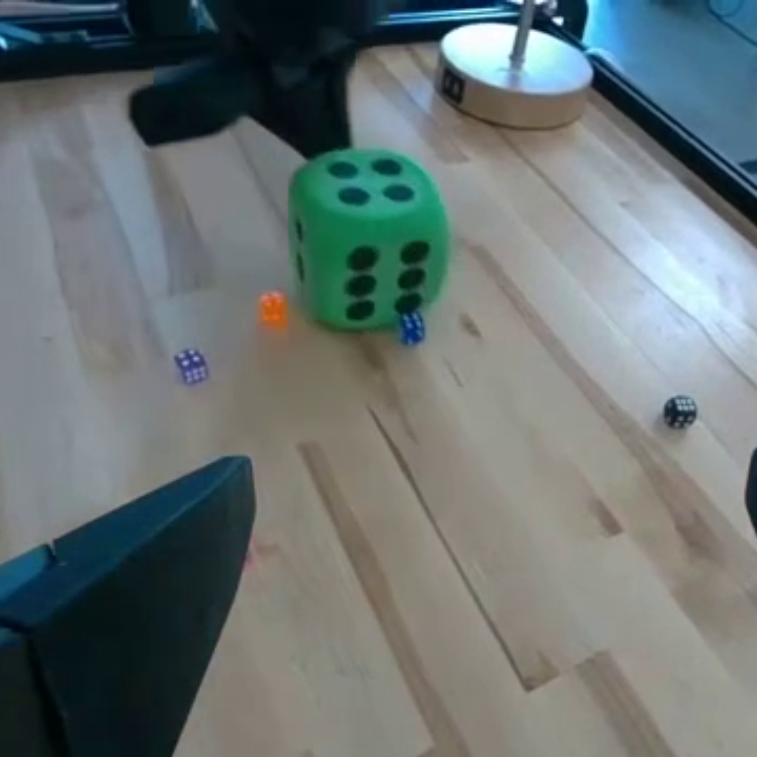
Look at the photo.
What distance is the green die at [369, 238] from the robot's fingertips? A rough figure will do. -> Roughly 252 mm.
